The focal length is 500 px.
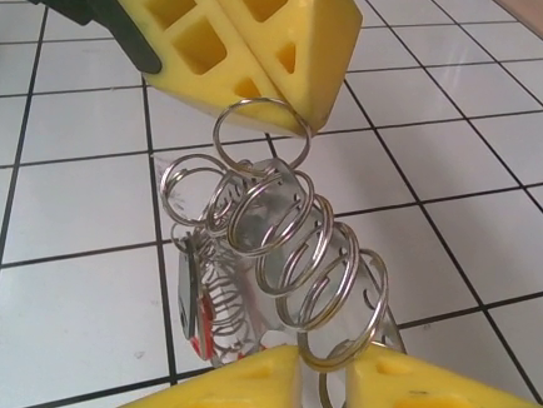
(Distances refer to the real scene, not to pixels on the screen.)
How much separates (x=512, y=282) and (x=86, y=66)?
0.433m

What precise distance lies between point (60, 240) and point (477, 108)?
398mm

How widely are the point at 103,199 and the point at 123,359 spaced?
0.132m

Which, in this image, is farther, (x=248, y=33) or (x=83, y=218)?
(x=83, y=218)

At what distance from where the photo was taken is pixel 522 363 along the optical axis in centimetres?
29.1

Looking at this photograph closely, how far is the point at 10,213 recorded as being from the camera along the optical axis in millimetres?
361

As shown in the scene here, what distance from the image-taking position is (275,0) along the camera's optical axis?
0.370 feet

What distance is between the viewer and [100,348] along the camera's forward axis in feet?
0.957

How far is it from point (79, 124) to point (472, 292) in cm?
34.5

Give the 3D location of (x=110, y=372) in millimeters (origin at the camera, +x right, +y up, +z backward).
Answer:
(-88, -93, -282)

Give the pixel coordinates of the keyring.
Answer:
[290, 235]

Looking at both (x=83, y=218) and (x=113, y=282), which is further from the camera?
(x=83, y=218)

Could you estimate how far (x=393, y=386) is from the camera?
0.072m

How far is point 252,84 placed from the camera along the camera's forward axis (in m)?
0.113

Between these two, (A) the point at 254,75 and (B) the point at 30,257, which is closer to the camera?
(A) the point at 254,75

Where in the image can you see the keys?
[192, 292]

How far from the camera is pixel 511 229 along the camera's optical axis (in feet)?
1.211

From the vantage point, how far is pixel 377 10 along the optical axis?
25.17 inches

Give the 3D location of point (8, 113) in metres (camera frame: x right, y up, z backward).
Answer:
(-0.226, 0.079, -0.442)
